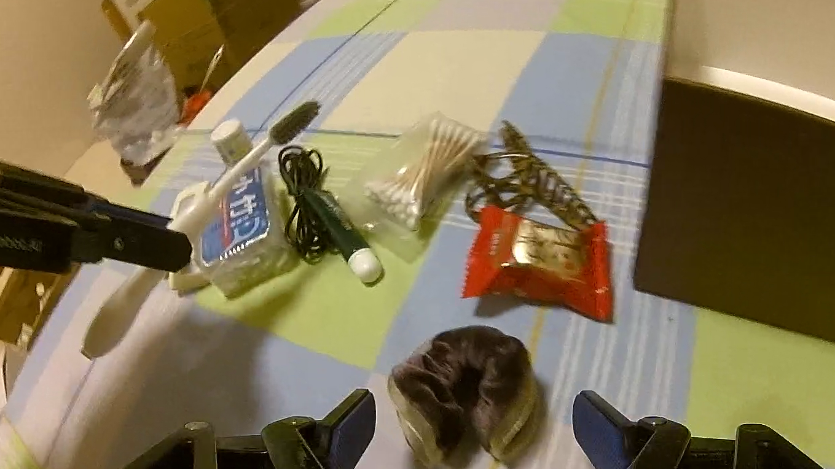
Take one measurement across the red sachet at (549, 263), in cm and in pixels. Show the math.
Physical span ≈ 6.6 cm
Edge pixels: (470, 251), (609, 272)
Apparent span = √((609 − 470)² + (272 − 251)²) = 141 px
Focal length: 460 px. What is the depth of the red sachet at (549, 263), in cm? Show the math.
Distance from the camera = focal length × physical span / apparent span = 460 × 6.6 / 141 = 21.5 cm
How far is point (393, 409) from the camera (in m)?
0.201
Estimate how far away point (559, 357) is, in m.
0.203
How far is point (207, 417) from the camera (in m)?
0.211
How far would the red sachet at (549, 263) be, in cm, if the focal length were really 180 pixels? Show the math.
Distance from the camera = focal length × physical span / apparent span = 180 × 6.6 / 141 = 8.4 cm
